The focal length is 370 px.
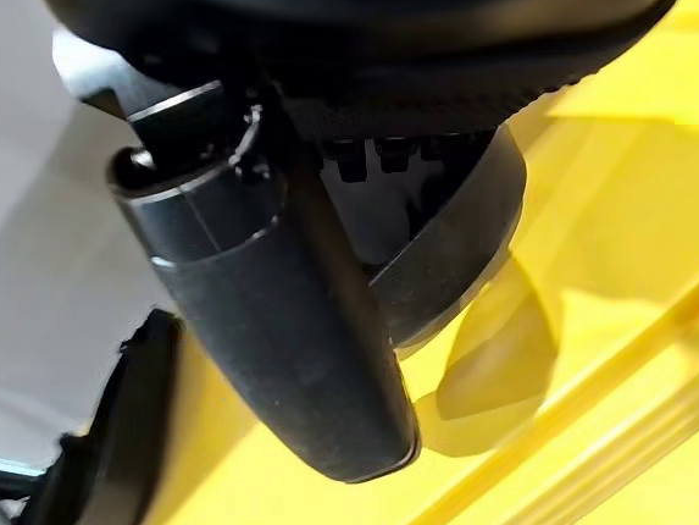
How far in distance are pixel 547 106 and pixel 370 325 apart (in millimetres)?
150

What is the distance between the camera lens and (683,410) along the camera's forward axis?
109 millimetres

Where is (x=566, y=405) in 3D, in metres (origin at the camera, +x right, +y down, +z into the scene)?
(0.069, 0.045, 0.115)

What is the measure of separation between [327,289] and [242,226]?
0.02 meters

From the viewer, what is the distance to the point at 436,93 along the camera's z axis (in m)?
0.06

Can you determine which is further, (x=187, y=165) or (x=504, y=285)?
(x=504, y=285)

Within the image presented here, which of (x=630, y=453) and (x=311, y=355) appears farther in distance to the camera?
(x=630, y=453)

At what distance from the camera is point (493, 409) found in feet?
0.40

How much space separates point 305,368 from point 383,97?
0.05 m

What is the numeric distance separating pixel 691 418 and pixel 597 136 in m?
0.10

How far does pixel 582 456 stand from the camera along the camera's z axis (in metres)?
0.11

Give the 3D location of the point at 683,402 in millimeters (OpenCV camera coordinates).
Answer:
(101, 42, 108)

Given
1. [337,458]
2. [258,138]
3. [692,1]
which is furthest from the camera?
[692,1]

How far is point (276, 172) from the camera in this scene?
0.192 feet

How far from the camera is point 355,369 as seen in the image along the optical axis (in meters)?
0.07

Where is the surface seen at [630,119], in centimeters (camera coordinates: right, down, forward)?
(10.4, -5.3, 13.6)

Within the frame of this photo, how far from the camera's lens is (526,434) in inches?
4.61

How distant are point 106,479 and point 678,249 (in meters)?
0.34

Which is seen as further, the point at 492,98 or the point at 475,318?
the point at 475,318

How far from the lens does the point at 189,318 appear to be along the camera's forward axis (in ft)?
0.22

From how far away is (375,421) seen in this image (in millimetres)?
81

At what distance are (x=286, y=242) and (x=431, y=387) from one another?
105 millimetres

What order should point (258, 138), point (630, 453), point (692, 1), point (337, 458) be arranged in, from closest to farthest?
1. point (258, 138)
2. point (337, 458)
3. point (630, 453)
4. point (692, 1)
